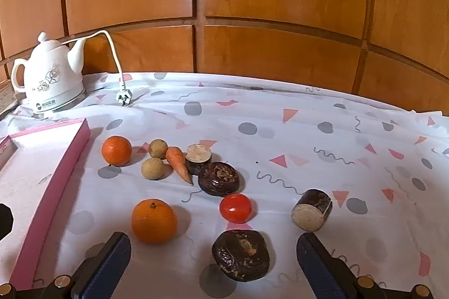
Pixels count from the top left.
[request] Return the name of the smaller real object: the red tomato located at [235, 207] or the dark brown fruit located at [241, 255].
[reply] The red tomato.
[request] Given the kettle, is the dark brown fruit located at [241, 255] down or up from it in the picture?
[reply] Down.
[request] Camera directions only: what left/right, up/down and forward/back move takes the red tomato located at [235, 207] to the carrot located at [175, 156]? Use millimetres. No need to be exact.
[reply] 65 mm left, 50 mm up and 63 mm forward.
[request] depth check: moving the carrot to the dark brown fruit located at [241, 255], does it go closer to the camera or farther from it?
[reply] Closer.
